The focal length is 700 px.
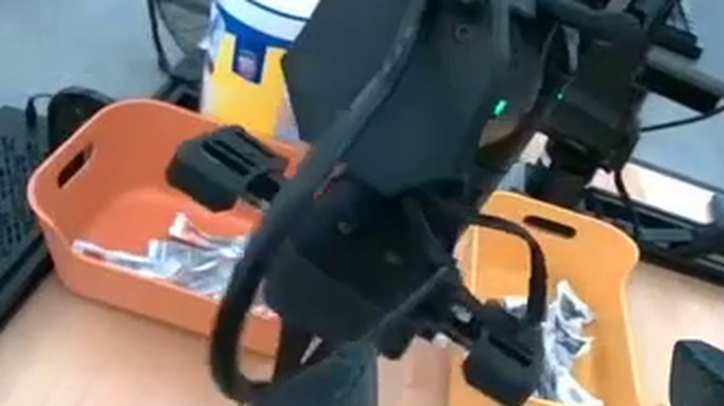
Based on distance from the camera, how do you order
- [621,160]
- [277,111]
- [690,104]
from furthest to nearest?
[690,104] > [621,160] > [277,111]

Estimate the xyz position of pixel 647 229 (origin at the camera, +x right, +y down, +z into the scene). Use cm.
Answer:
(28.9, 2.7, 67.6)

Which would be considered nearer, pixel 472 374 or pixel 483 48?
pixel 483 48

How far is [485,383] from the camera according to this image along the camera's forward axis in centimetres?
28.6

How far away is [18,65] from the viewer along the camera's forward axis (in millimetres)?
2032

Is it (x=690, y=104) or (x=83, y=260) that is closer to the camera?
(x=83, y=260)

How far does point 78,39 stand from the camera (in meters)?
2.191

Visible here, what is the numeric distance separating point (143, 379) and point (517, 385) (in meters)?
0.260

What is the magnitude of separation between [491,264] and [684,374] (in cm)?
49.7

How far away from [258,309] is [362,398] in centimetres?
36.4

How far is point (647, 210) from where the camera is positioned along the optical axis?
698 mm

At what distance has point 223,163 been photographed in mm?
300

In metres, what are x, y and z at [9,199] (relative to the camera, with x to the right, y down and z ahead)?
(-0.418, -0.002, 0.903)

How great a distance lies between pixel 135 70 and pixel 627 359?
75.68 inches

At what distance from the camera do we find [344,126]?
0.641 ft

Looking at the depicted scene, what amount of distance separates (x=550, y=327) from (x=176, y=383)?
0.276 metres

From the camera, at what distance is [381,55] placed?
0.656 ft

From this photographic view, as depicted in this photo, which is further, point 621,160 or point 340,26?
point 621,160

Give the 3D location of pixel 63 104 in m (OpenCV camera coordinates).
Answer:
(-0.233, -0.077, 0.594)

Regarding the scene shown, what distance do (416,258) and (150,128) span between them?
353 millimetres

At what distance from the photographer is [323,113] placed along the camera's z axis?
8.10 inches

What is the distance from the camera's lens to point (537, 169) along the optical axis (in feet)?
2.165

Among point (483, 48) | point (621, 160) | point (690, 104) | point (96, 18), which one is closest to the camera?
point (483, 48)
